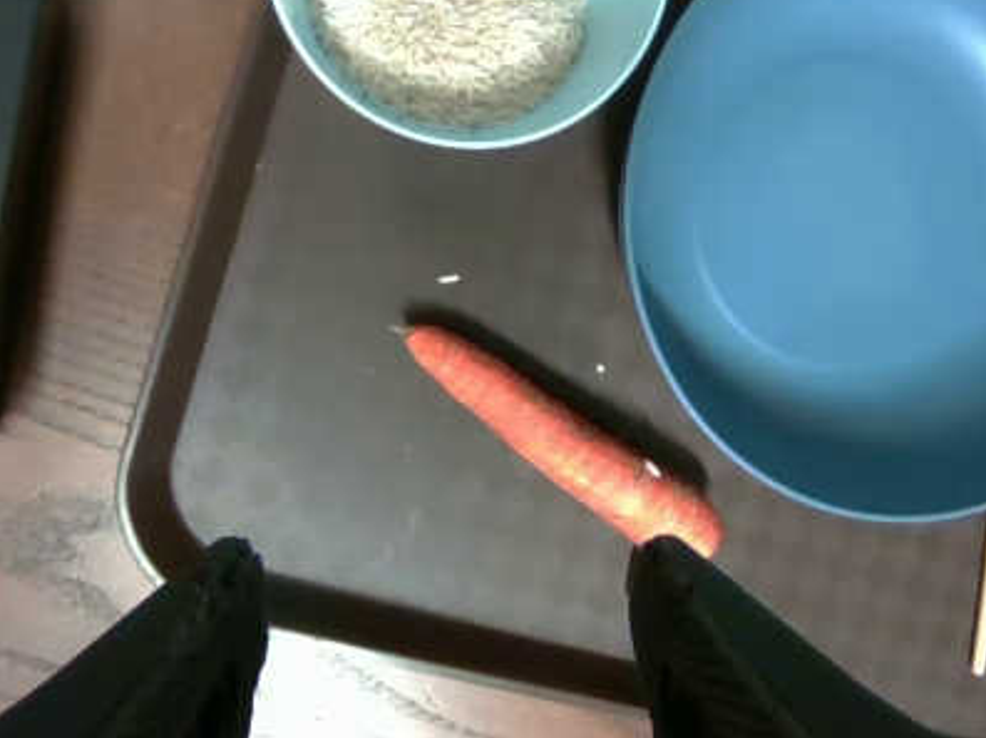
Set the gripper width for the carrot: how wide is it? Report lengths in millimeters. 22
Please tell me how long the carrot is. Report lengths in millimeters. 123
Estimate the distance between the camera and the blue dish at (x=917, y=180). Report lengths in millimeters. 299
